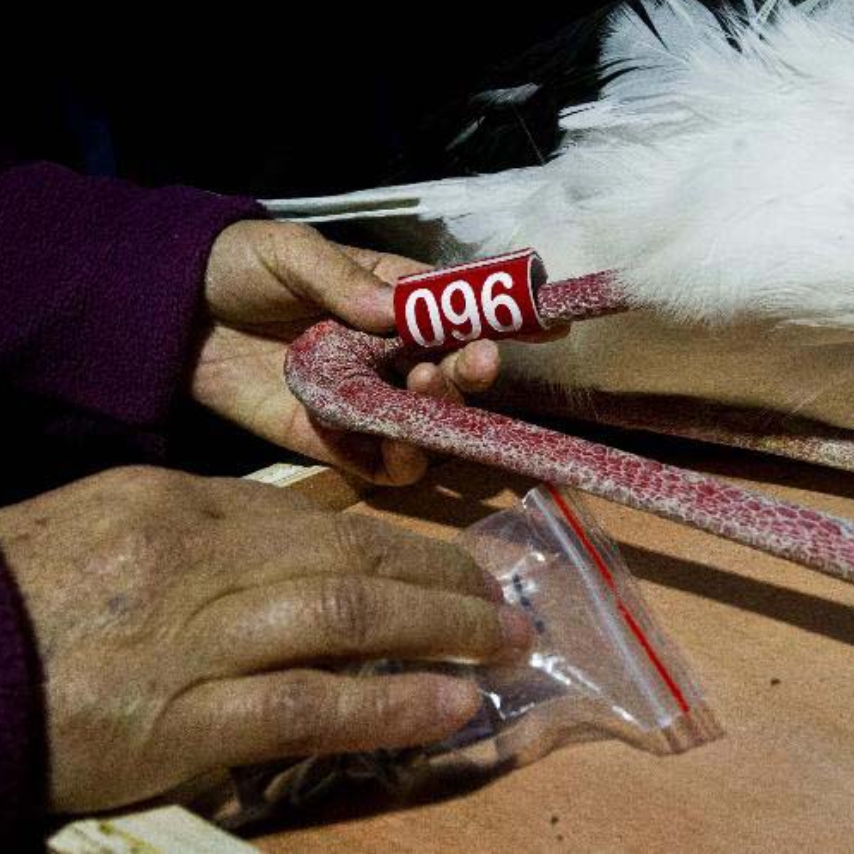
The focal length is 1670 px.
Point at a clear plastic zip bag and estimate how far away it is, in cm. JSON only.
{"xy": [523, 696], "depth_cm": 52.6}
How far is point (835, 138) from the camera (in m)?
0.564
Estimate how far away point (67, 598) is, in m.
0.483
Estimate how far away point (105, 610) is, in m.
0.484
